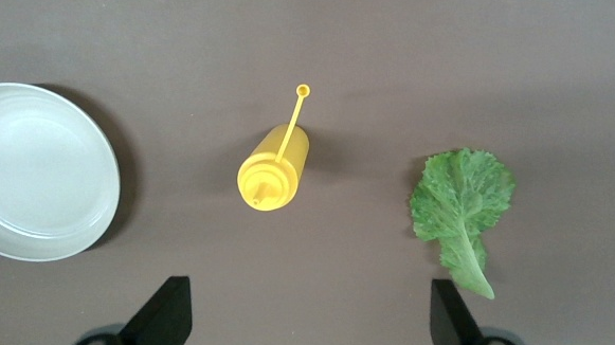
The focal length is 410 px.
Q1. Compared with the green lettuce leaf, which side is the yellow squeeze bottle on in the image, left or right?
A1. left

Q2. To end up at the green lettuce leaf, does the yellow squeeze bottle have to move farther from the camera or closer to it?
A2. farther

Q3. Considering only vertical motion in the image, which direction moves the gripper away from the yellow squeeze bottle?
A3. down

